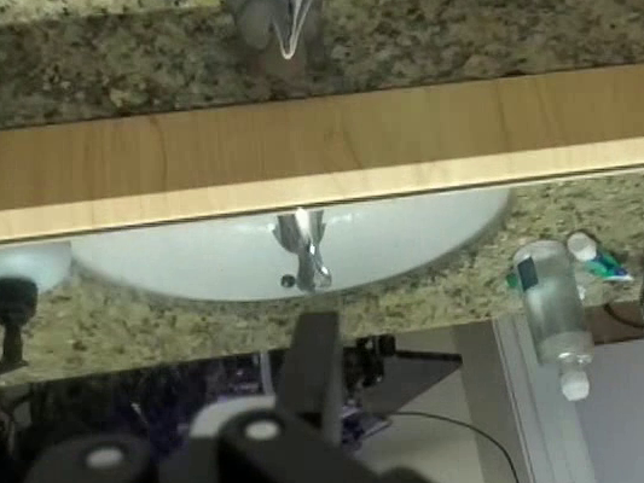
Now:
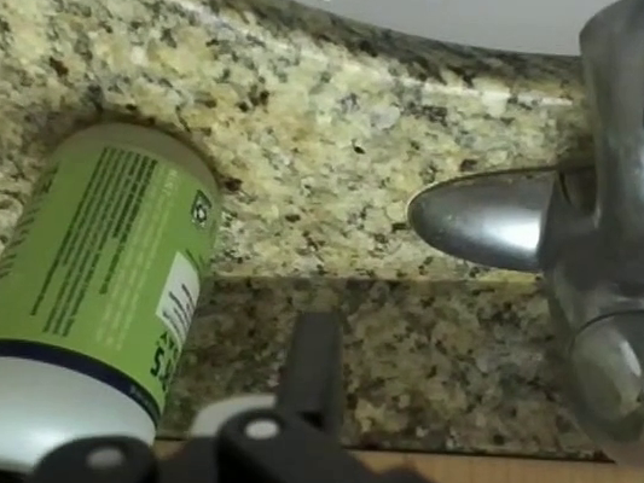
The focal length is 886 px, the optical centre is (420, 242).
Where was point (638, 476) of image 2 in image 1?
[298, 106]
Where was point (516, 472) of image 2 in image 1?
[223, 114]
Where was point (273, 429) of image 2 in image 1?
on the gripper
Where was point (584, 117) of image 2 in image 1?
out of view
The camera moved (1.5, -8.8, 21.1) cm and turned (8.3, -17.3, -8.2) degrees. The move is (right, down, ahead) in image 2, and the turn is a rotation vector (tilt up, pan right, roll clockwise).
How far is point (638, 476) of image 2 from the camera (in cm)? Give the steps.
In image 1: (298, 106)
Lens distortion: small
Without the rotation = (298, 106) rotated by (-8.3, 17.3, 8.2) degrees = (578, 239)
Disparity in y = 239 - 476 = -237 px
Pixels from centre = 239 - 242 = -3 px
Depth = (focal length × move down - pixels from centre × move ahead) / disparity = (886 × (-8.8) - (-3) × 21.1) / (-237) = (-7796.8 - (-63.3)) / (-237) = -7733.5 / (-237) = 32.6 cm
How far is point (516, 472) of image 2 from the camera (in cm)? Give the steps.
In image 1: (223, 114)
Lens distortion: small
Without the rotation = (223, 114) rotated by (-8.3, 17.3, 8.2) degrees = (505, 238)
Disparity in y = 238 - 472 = -234 px
Pixels from centre = 238 - 242 = -4 px
Depth = (focal length × move down - pixels from centre × move ahead) / disparity = (886 × (-8.8) - (-4) × 21.1) / (-234) = (-7796.8 - (-84.4)) / (-234) = -7712.4 / (-234) = 33.0 cm
